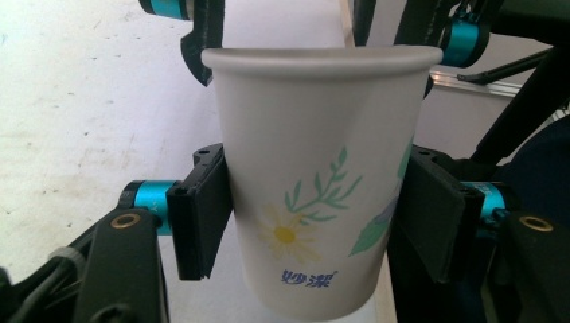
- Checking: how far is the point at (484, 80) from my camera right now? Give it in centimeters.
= 112.2
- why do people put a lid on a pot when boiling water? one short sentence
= a lid keeps the heat in so the water boils faster.
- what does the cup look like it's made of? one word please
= paper
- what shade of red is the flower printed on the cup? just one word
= yellow
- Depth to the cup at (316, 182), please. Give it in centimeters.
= 6.9
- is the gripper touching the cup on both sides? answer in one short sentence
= yes, black gripper pads are pressed against its left and right sides.
